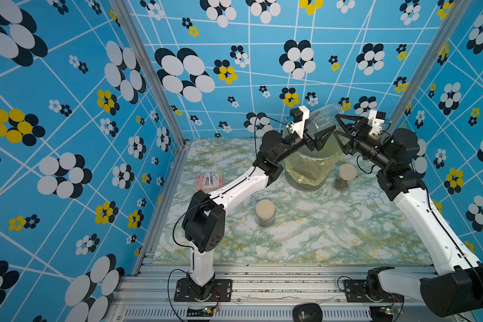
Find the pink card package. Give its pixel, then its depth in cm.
(210, 180), 103.0 cm
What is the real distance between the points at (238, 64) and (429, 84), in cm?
83.1
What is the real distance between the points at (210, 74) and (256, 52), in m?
0.23
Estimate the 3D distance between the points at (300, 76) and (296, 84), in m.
0.04
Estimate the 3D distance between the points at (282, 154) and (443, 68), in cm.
76.4
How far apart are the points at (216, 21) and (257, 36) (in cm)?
16.5
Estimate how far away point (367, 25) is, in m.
0.81
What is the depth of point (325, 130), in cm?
60.9
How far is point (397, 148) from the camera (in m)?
0.51
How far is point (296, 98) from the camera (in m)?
1.06
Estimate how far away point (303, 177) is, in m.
0.89
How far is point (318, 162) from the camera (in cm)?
79.2
